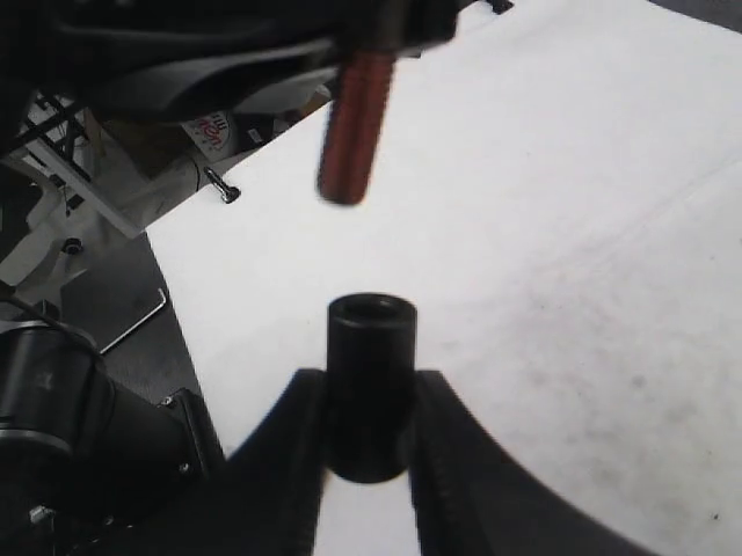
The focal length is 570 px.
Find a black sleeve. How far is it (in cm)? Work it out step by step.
Pixel: (371, 383)
Endpoints: (368, 483), (372, 293)
Size in pixels = √((372 − 368)² + (483 − 293)²) = 190 px
Real size ≈ 3.7 cm
Distance from the camera = focal length × real size ÷ size in pixels = 570 × 3.7 ÷ 190 = 11.1 cm
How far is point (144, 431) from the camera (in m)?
0.439
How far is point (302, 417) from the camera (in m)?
0.093
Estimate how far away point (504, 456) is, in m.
0.084
